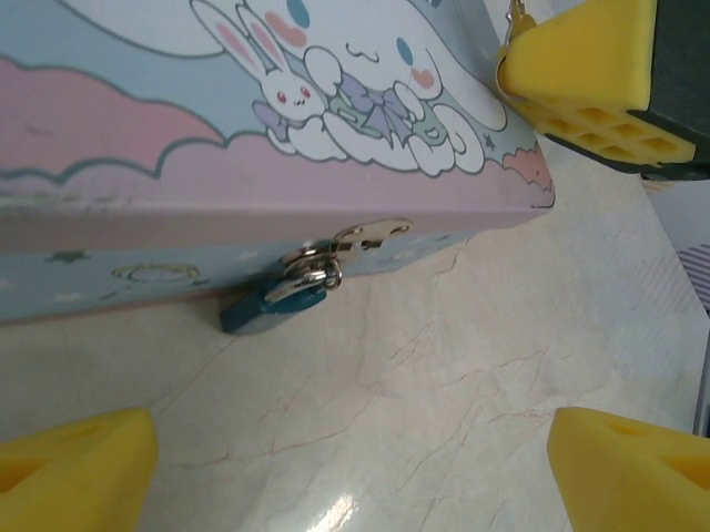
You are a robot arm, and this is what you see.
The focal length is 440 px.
- Using clock directions with 12 straight ahead, is the tin located at column 168, row 166 nearer 9 o'clock or 3 o'clock for someone behind the camera facing the same way?
A: 3 o'clock B: 9 o'clock
- B
- Which side of the tin located at column 168, row 166 do I nudge, left or right, so it ends up closer to the middle of the image?
A: right B: left
- B
